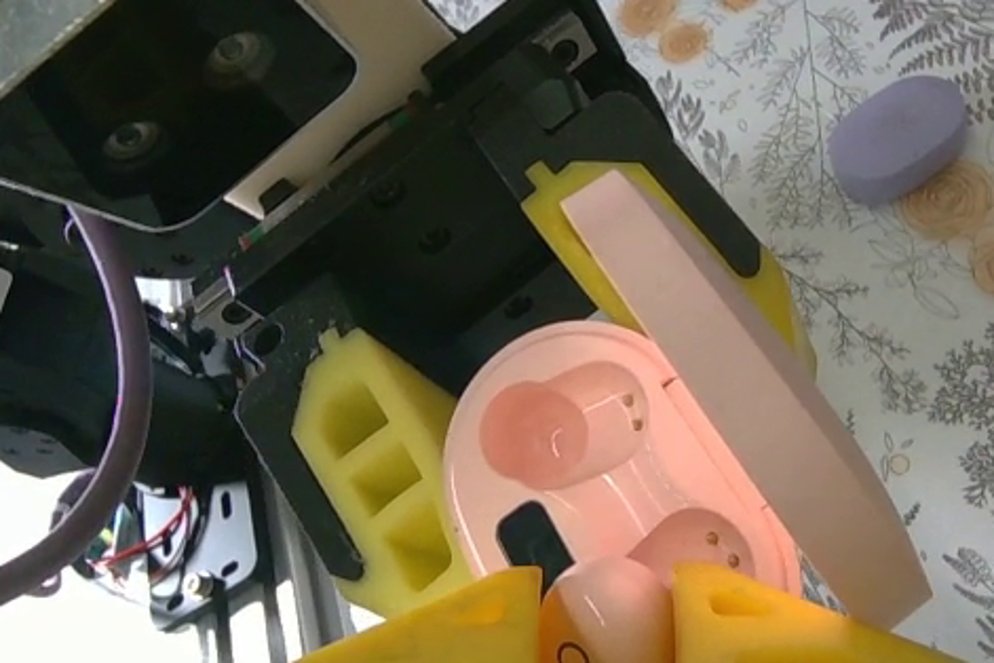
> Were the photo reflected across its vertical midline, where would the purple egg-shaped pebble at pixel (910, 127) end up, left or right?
left
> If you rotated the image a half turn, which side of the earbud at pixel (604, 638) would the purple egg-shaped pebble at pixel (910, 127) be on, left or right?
left
